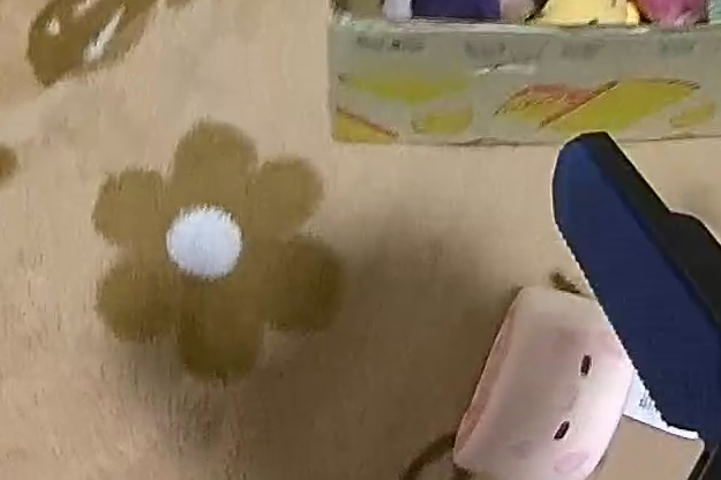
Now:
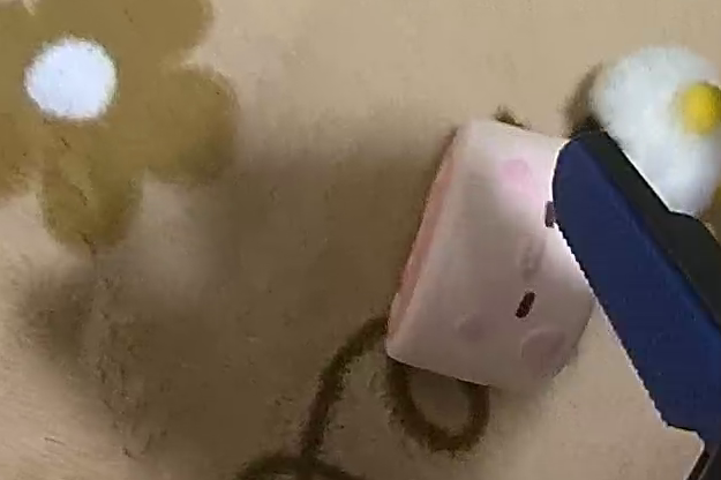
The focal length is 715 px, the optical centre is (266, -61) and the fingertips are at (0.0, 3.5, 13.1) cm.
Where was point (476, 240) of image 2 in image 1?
[529, 380]
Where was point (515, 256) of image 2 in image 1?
[557, 395]
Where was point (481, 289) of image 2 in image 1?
[530, 416]
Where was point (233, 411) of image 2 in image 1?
out of view
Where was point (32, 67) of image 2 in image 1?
[171, 231]
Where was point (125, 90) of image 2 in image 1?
[249, 253]
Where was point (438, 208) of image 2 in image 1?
[500, 356]
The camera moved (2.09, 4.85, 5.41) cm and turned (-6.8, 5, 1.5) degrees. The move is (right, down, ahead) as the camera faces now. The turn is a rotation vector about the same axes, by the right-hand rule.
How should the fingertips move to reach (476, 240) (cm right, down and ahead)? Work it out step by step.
Same point in image 1: (529, 380)
Lens distortion: too large to triangulate
Depth ≈ 17.2 cm
Right of the camera ≈ 5.6 cm
Down from the camera ≈ 8.0 cm
Offset = (right, down, depth) - fingertips = (5.6, 8.0, 17.2) - (0.0, 3.5, 13.1) = (5.6, 4.5, 4.1) cm
Between the fingers? no
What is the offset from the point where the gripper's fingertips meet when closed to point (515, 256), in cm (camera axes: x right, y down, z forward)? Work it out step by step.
Same point in image 1: (557, 395)
Lens distortion: too large to triangulate
Depth ≈ 16.8 cm
Right of the camera ≈ 6.6 cm
Down from the camera ≈ 8.4 cm
Offset = (right, down, depth) - fingertips = (6.6, 8.4, 16.8) - (0.0, 3.5, 13.1) = (6.6, 4.9, 3.7) cm
Between the fingers? no
